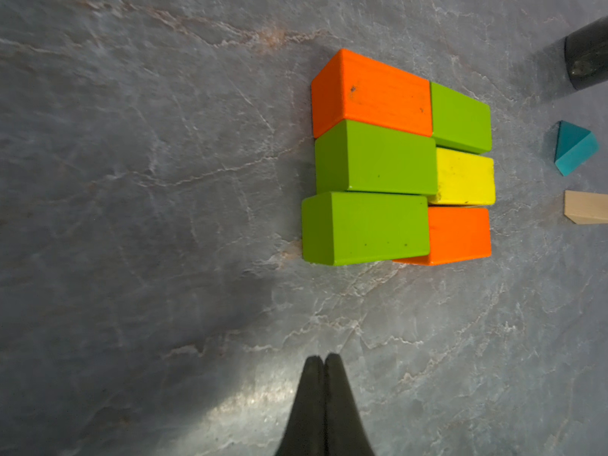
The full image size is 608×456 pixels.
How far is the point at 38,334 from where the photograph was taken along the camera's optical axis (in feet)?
0.291

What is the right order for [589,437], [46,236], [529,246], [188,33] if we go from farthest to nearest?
[589,437] > [529,246] > [188,33] > [46,236]

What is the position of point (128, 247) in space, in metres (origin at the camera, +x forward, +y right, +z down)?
(0.100, -0.066, 0.007)

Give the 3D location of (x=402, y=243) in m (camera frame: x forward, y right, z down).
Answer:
(0.123, 0.048, 0.007)

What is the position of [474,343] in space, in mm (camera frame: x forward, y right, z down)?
(194, 134, 84)

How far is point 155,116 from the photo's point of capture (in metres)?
0.105

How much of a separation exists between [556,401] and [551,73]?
339mm

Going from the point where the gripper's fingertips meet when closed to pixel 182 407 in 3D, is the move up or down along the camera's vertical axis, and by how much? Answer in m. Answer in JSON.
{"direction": "down", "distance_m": 0.018}

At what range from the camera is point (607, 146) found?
1.201ft

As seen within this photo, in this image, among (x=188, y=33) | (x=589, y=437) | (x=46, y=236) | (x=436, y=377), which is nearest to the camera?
(x=46, y=236)

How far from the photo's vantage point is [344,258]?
107 mm

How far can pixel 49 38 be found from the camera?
9.2 cm

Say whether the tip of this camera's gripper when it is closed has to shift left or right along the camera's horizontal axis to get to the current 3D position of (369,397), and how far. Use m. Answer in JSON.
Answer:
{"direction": "right", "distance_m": 0.033}

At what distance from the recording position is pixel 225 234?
0.115 m

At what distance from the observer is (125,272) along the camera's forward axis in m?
0.099

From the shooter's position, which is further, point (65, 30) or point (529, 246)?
point (529, 246)

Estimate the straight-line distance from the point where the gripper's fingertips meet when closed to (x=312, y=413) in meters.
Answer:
0.027

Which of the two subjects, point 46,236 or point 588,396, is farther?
point 588,396

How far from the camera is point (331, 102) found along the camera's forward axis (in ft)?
0.389

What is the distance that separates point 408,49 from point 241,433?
0.760 feet

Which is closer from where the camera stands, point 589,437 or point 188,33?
point 188,33

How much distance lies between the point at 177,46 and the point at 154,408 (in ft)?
0.448

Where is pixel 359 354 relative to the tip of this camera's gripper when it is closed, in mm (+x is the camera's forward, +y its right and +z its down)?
(50, 27, 18)

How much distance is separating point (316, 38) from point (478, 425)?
0.913 ft

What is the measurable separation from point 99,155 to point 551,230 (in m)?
0.383

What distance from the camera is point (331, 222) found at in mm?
107
